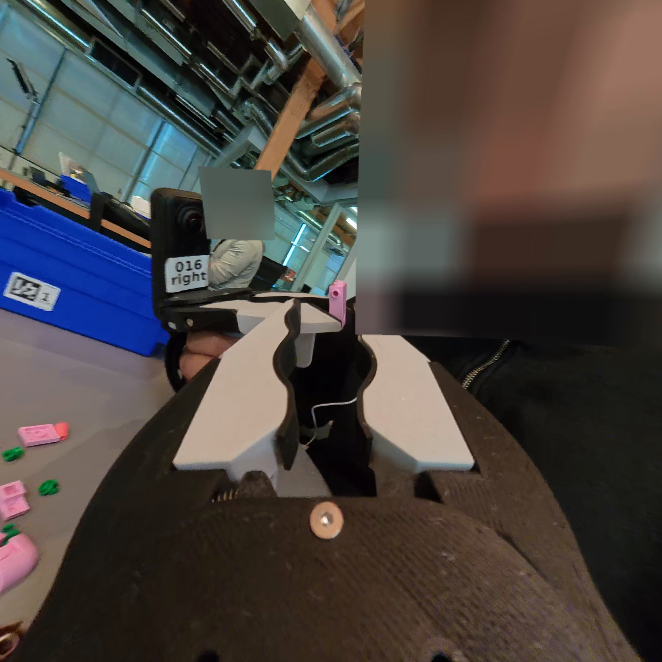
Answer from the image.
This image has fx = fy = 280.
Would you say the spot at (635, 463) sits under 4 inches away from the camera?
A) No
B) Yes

A

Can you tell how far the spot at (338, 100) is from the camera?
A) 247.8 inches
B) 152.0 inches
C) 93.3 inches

C

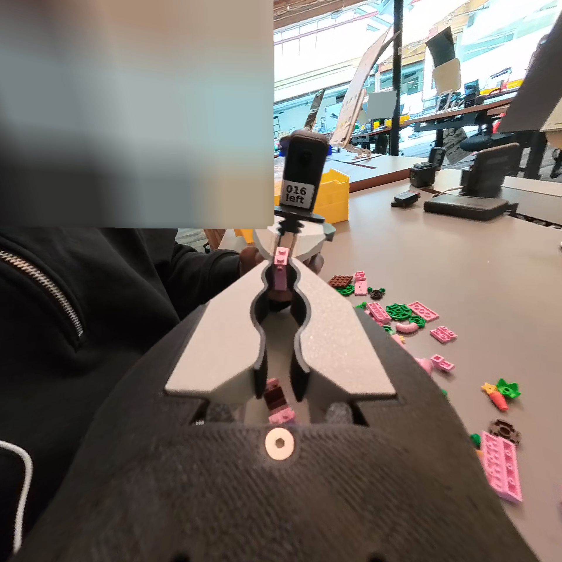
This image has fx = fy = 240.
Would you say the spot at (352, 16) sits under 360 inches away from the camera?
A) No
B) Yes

B

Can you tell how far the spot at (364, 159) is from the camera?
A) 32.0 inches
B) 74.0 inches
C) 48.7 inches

C

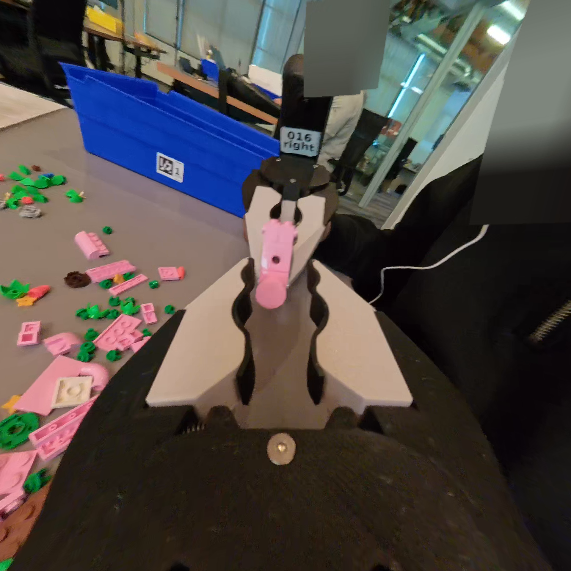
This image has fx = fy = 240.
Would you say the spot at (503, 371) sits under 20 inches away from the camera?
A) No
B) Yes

B

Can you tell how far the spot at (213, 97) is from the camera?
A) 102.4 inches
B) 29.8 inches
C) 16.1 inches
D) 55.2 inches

D

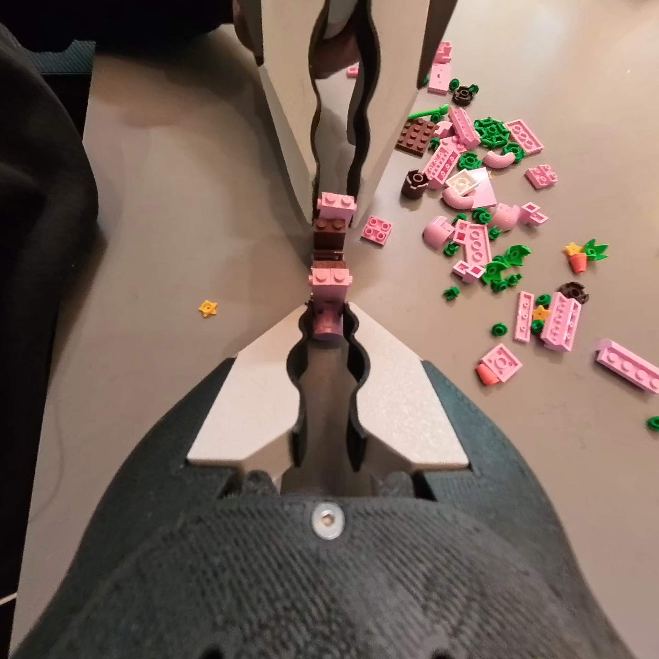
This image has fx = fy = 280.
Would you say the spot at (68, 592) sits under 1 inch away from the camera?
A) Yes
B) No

B

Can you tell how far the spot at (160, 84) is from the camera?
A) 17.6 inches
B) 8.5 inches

B

